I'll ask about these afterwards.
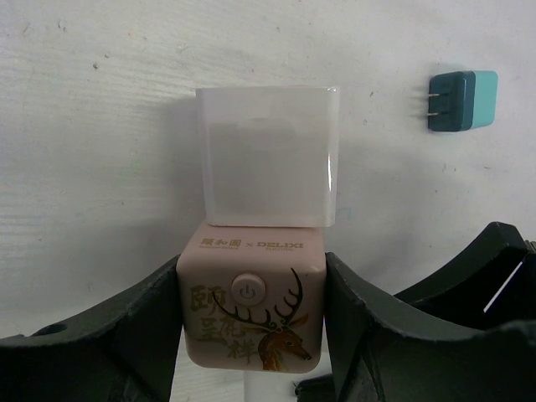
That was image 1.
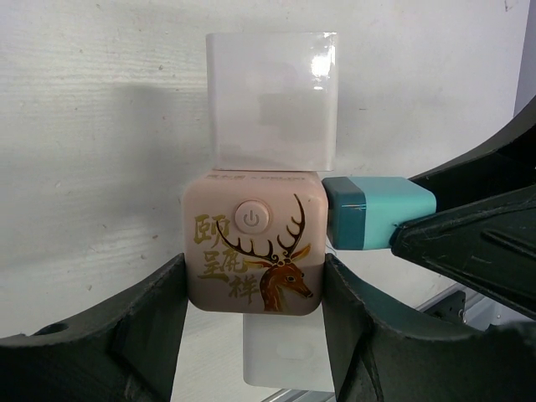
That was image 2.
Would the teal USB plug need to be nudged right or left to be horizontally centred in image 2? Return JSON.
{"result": "left"}
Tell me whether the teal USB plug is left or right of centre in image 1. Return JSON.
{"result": "right"}
